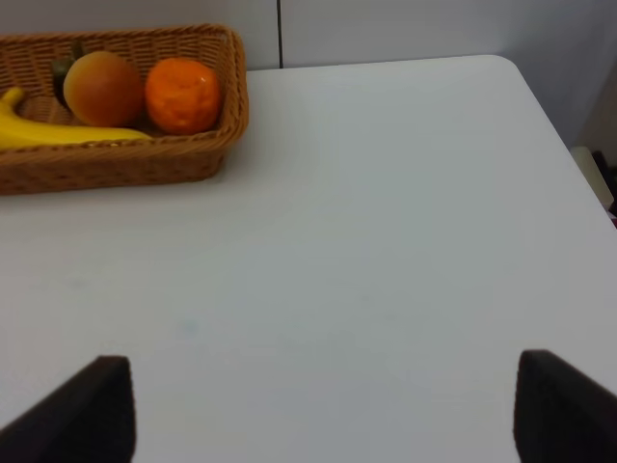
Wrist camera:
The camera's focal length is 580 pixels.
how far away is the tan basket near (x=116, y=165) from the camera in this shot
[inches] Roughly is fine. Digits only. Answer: 19
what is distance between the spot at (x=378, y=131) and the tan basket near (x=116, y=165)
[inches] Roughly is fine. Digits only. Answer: 10
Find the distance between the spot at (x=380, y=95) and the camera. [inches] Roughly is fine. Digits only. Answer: 24
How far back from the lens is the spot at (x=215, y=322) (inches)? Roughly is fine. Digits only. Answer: 16
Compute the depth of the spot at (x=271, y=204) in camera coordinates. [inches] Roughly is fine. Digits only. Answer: 20
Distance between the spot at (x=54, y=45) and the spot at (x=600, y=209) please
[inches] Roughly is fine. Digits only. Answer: 21
